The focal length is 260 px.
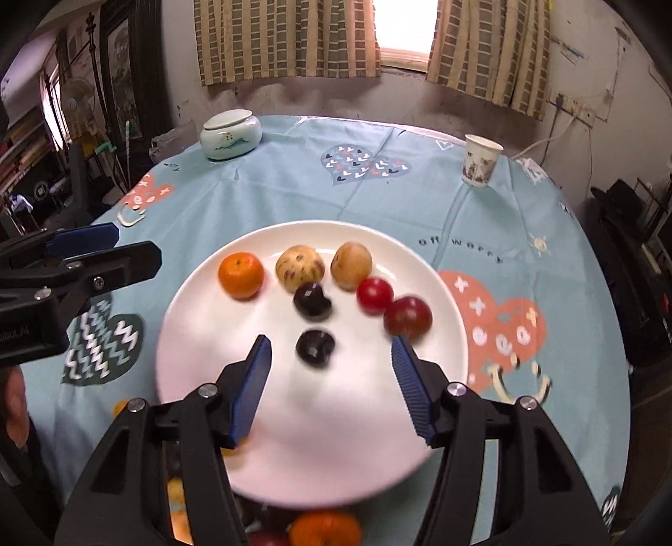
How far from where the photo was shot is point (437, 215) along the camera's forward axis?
33.4cm

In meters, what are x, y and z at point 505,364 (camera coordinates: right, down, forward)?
(0.163, 0.085, 0.192)

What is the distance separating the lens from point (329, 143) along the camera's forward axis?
49.1 cm

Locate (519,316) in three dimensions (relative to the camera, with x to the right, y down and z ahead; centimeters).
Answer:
(20.1, 4.5, 22.2)

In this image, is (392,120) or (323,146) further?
(392,120)

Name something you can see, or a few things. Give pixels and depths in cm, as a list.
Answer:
- red fruit [374, 296]: 21.6 cm
- paper cup [480, 159]: 35.5 cm
- lidded ceramic jar [229, 133]: 42.7 cm
- dark red plum [407, 317]: 19.0 cm
- white plate [399, 262]: 24.3 cm

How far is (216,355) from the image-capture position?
0.204 metres

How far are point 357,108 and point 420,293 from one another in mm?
1032

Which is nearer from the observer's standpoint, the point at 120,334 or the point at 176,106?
the point at 120,334

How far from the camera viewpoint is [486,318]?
22.6 centimetres

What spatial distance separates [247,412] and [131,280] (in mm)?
79

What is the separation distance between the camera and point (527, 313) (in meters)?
0.223

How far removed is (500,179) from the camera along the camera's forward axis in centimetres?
41.2

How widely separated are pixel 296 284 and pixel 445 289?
131 millimetres

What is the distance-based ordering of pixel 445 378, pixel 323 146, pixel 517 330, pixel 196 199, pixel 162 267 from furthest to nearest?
pixel 323 146 > pixel 196 199 > pixel 162 267 > pixel 517 330 > pixel 445 378

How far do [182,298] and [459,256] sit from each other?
305 mm

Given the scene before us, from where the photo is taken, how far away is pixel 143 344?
211 millimetres

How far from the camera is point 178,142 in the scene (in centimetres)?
84.7
